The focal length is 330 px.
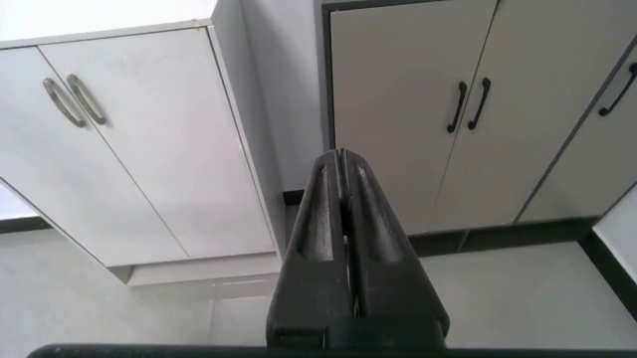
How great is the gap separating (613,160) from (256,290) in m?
1.128

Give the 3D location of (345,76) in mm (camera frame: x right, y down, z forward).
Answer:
(56, -189, 608)

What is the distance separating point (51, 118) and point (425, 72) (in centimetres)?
72.8

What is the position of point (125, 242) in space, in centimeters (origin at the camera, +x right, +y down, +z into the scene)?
(-55.2, 19.1, 93.7)

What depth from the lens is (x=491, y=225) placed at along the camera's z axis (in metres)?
1.035

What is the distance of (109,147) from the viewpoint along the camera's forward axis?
686 millimetres

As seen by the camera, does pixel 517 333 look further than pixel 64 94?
Yes

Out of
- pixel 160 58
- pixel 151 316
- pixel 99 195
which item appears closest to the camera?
pixel 160 58

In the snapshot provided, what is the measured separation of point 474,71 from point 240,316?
97.4cm

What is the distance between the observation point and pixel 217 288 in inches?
44.60

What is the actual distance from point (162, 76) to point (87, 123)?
0.203 meters

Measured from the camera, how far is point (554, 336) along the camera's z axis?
37.70 inches

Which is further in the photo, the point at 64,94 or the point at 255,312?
the point at 255,312

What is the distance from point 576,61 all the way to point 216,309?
1177 millimetres

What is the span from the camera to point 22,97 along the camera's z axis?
1.922 ft

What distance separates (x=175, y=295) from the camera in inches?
44.43

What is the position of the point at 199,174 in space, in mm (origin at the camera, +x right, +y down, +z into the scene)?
(-275, -5, 765)

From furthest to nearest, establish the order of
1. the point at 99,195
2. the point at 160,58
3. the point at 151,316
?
the point at 151,316, the point at 99,195, the point at 160,58

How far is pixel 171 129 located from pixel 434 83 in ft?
1.765

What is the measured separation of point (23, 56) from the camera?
535mm

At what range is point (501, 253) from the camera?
1127 millimetres

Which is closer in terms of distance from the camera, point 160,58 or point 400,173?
point 160,58

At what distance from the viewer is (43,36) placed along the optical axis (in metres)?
0.521
